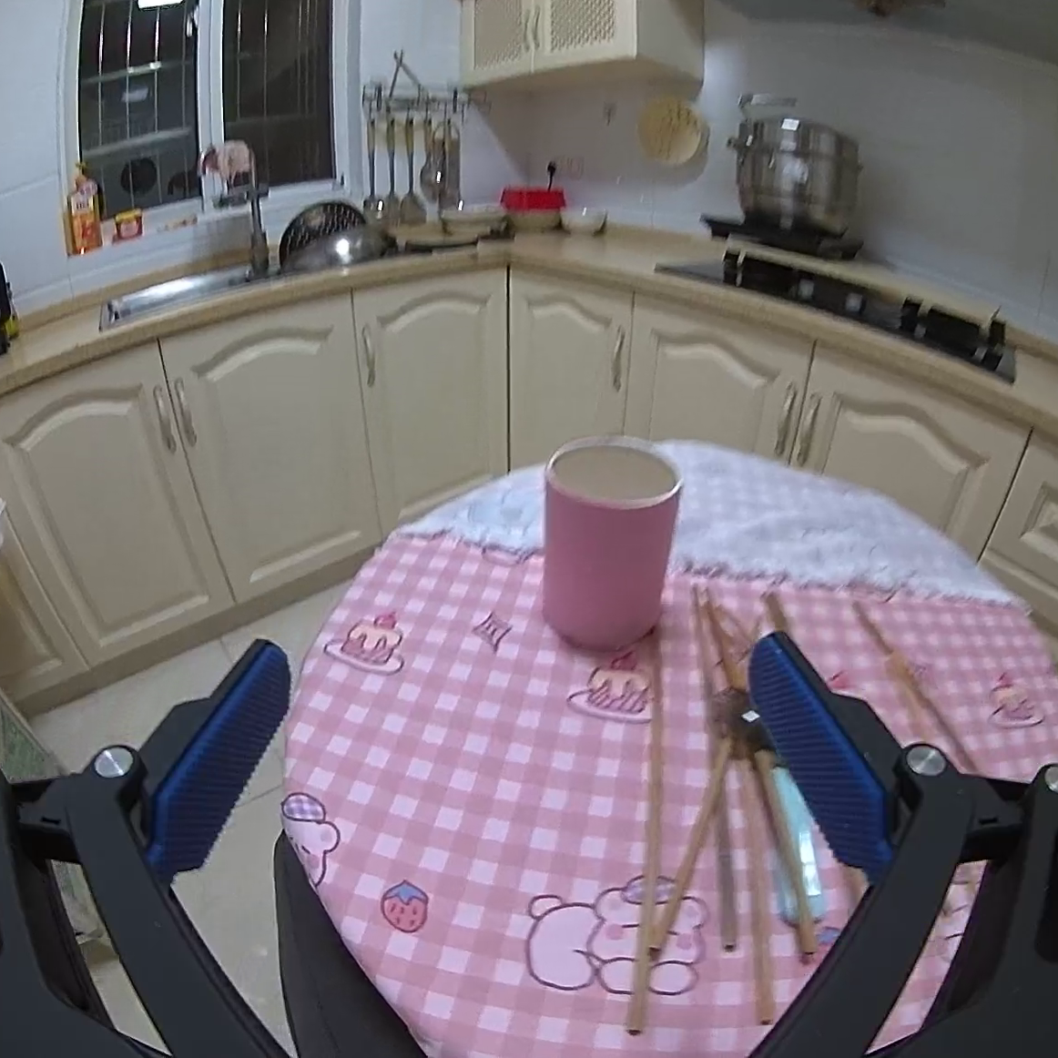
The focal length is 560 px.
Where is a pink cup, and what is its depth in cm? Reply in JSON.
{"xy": [585, 587], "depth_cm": 32.6}
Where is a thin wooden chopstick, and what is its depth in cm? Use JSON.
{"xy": [656, 698], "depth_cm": 30.8}
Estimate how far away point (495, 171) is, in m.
1.826
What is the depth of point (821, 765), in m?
0.076
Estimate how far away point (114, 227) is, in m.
1.136
